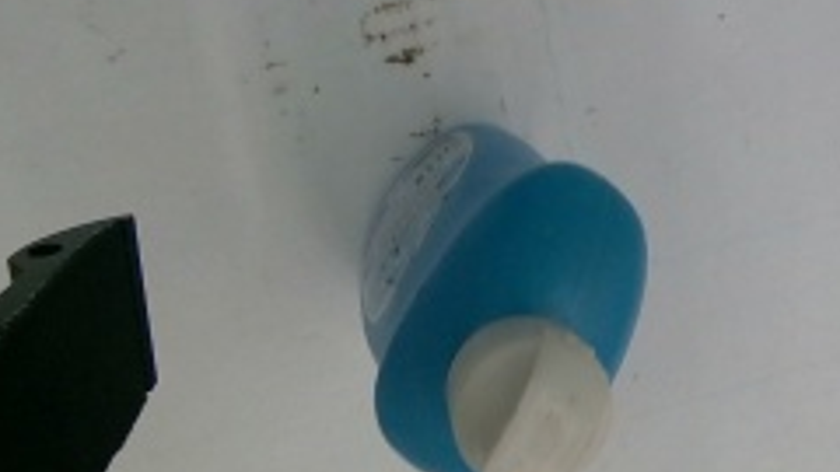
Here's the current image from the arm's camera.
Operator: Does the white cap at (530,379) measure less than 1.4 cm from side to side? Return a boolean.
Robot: False
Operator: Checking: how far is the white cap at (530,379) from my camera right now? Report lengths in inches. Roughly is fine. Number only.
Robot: 6
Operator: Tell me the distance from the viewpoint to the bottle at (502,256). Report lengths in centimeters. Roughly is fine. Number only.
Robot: 17
